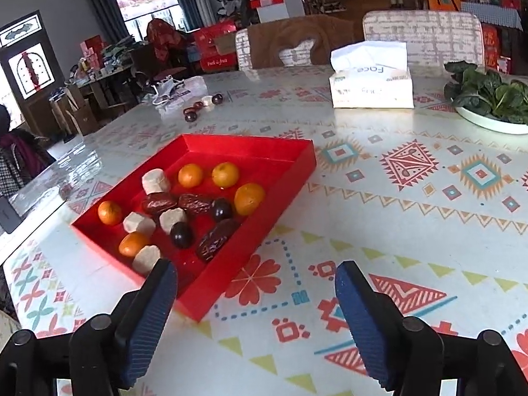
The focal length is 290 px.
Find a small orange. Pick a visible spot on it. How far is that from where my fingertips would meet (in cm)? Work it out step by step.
Where the fingertips would meet: at (257, 268), depth ≈ 12.9 cm
Small orange: at (249, 195), depth ≈ 29.4 cm
Forward = object depth - fingertip depth = 29.4 - 12.9 = 16.5 cm
Right of the fingertips ≈ -0.6 cm
Down from the fingertips ≈ -2.9 cm
Distance = √(forward² + right² + down²) = √(16.5² + (-0.6)² + (-2.9)²) = 16.8 cm
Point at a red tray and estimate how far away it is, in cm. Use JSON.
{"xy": [281, 182], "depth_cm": 29.0}
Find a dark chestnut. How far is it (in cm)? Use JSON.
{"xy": [181, 233], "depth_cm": 28.5}
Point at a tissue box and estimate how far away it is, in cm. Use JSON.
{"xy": [371, 76], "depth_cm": 42.2}
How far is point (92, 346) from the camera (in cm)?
6.0
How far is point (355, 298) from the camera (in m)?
0.088
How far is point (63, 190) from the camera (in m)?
0.534
